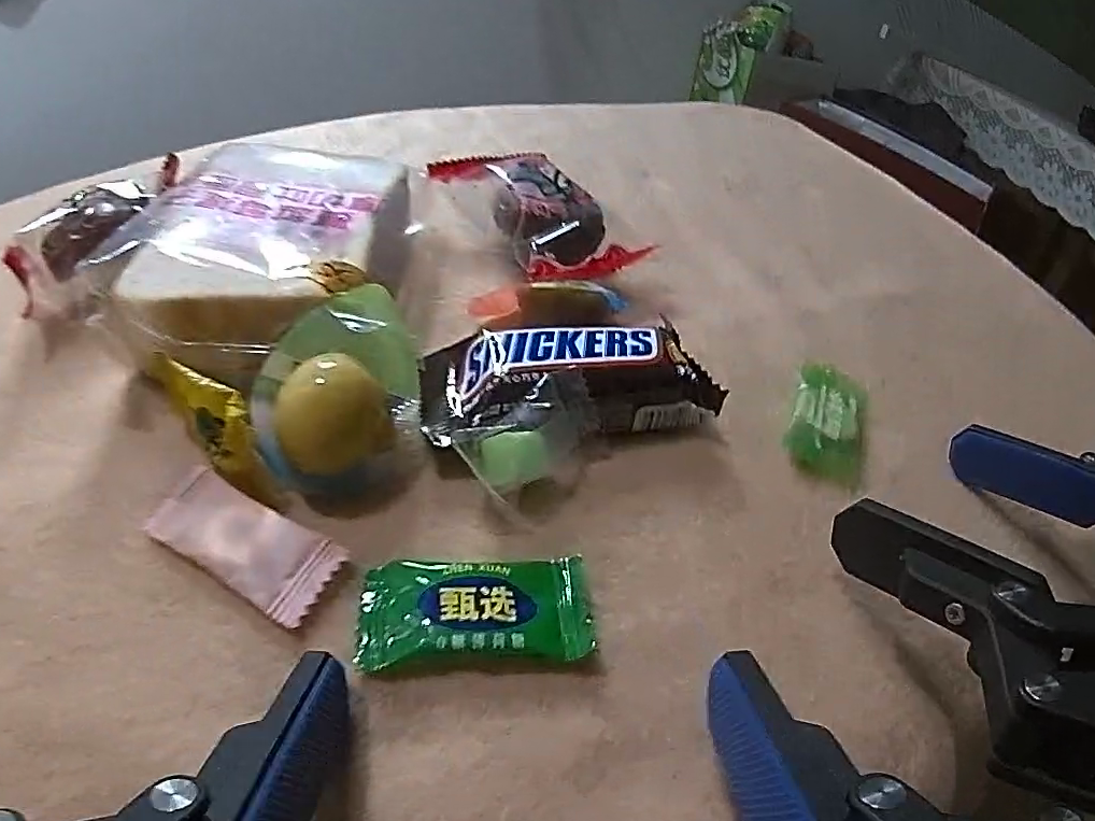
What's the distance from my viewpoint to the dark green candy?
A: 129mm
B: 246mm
A: 129mm

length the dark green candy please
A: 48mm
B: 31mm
A: 48mm

